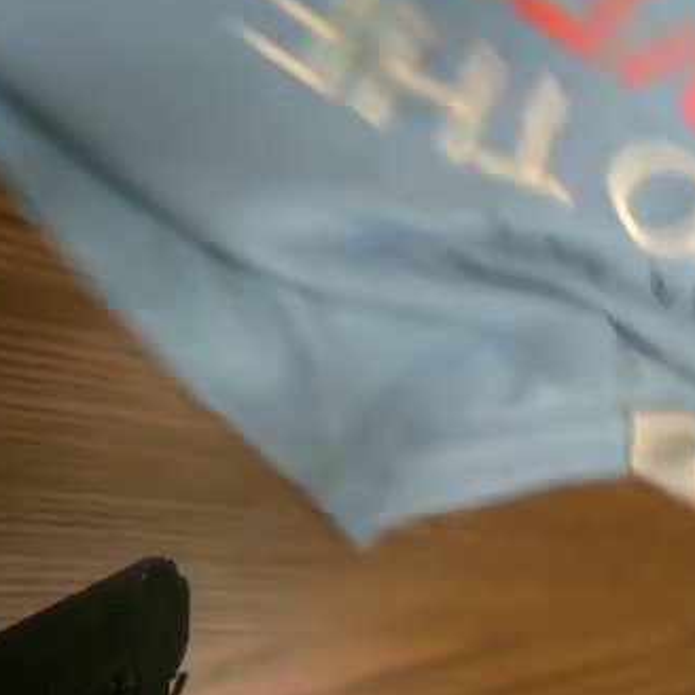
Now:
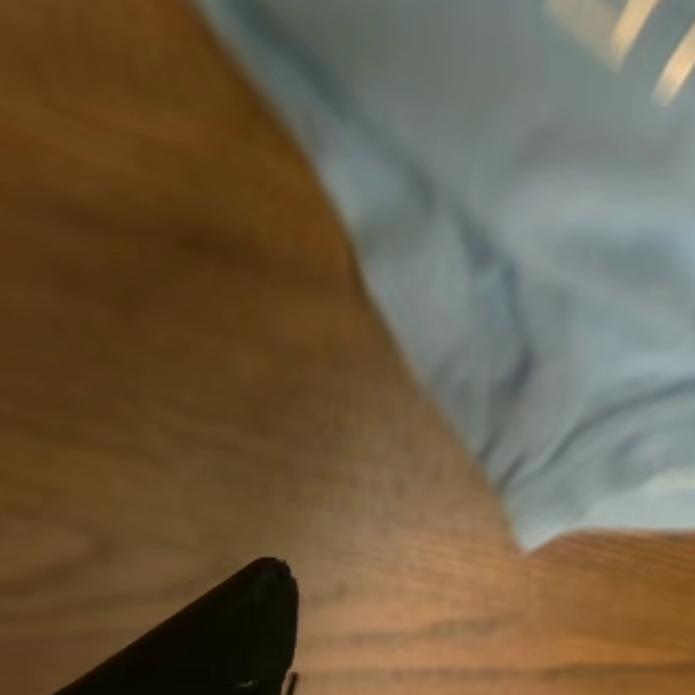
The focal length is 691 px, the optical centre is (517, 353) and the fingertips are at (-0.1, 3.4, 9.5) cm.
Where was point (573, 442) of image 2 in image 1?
[365, 430]
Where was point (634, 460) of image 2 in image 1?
[425, 438]
